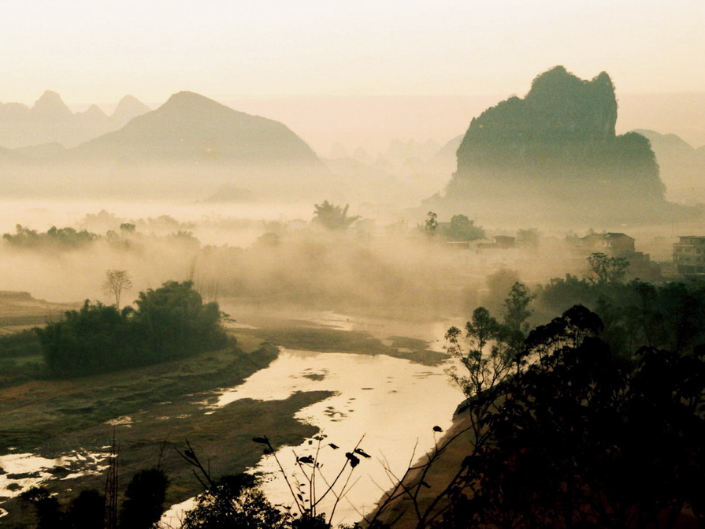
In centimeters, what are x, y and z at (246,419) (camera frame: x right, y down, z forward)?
(-863, 1260, 5710)

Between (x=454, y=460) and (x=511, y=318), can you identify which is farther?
(x=511, y=318)

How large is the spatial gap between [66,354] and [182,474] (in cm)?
2946

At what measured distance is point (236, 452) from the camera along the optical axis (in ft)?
160

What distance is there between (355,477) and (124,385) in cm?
2755

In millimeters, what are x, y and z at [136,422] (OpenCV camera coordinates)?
(-17163, 12595, 55920)

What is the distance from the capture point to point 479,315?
47461mm

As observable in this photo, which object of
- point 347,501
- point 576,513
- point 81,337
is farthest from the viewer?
point 81,337

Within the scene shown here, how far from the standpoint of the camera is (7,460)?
4625 centimetres

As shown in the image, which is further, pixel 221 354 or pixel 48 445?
pixel 221 354

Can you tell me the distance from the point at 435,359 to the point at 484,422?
63546mm

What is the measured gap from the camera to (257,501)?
60.7ft

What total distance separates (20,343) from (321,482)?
155ft

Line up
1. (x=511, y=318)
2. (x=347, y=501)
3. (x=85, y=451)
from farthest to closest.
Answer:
1. (x=511, y=318)
2. (x=85, y=451)
3. (x=347, y=501)

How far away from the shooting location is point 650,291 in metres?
51.6

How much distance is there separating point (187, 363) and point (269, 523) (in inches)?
2264

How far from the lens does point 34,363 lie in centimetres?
6935

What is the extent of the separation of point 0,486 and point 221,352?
37317 mm

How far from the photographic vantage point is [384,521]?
1452 inches

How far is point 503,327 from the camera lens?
48091mm

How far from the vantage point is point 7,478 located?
4297 centimetres

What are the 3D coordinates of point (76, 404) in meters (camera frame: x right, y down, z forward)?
(-23.10, 11.65, 58.75)

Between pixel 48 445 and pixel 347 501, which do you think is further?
pixel 48 445
